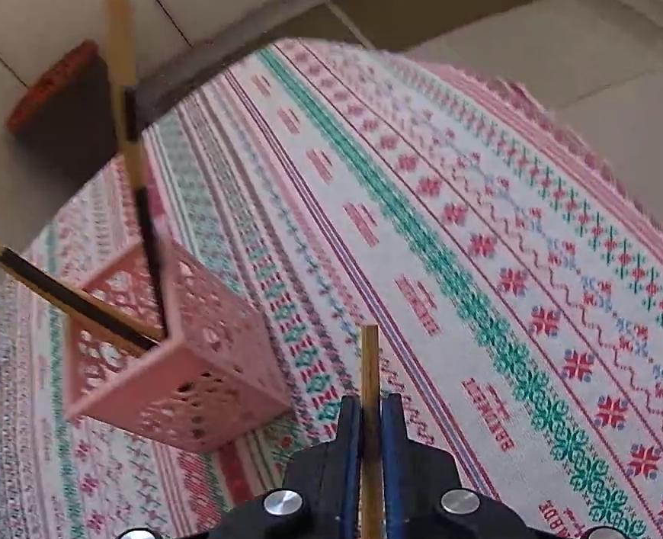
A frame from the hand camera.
> How far is the spot at pixel [367, 56] from me, looking through this camera?
[a] 0.11 m
[b] 0.06 m
[c] 0.39 m
[d] 0.20 m
[c]
> How far into the scene is the spot at pixel [53, 529], counting from the camera?
[a] 0.27 m
[b] 0.51 m
[a]
> quick check: the spot at pixel [424, 275] or the spot at pixel [331, 75] closer to cam?
[a] the spot at pixel [331, 75]
[b] the spot at pixel [424, 275]
[b]
> how about the spot at pixel [346, 8], is it farther than 2 m from the camera
[a] Yes
[b] No
[b]
